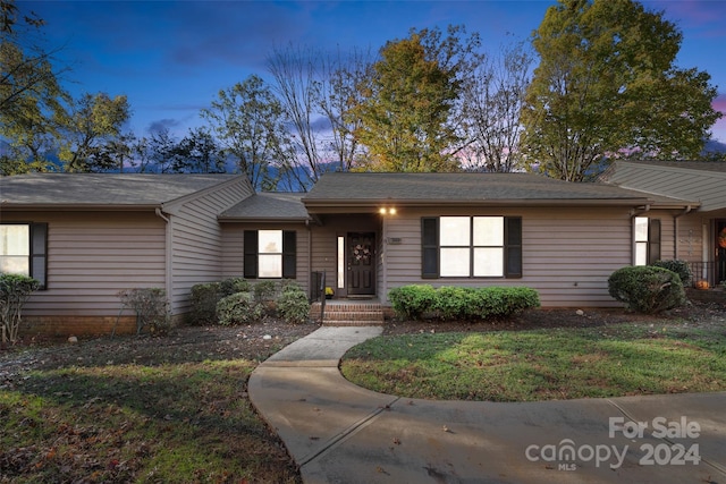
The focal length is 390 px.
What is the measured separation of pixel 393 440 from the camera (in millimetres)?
3059

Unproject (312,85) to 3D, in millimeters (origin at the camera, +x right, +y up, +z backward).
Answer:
(-2811, 8716, -21484)

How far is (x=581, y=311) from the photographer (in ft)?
30.2

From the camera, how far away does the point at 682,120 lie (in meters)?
17.9

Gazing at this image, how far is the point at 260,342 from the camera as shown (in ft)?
22.4

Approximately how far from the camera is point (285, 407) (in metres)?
3.75

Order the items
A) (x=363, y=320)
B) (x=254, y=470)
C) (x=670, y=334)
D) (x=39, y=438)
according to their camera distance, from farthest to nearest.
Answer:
(x=363, y=320)
(x=670, y=334)
(x=39, y=438)
(x=254, y=470)

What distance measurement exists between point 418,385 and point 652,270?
277 inches

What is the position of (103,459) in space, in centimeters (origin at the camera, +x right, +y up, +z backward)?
(-192, -161, -286)

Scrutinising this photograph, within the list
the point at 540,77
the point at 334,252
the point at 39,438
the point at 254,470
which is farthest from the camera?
the point at 540,77

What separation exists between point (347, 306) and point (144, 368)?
4669 millimetres

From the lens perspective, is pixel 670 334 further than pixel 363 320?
No

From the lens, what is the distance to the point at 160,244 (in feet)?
28.9

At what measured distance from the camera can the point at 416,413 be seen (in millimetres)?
3594

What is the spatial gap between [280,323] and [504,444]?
663 centimetres

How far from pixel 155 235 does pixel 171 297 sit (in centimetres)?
147

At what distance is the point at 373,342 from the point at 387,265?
3.15 meters

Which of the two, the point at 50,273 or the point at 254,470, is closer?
the point at 254,470

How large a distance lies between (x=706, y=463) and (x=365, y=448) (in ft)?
7.92

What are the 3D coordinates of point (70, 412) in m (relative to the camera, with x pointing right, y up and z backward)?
(-2.80, -1.63, -3.70)

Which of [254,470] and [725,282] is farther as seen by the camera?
[725,282]

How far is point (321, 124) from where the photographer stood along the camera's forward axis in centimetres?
2192

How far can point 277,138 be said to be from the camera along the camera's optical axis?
2269 cm
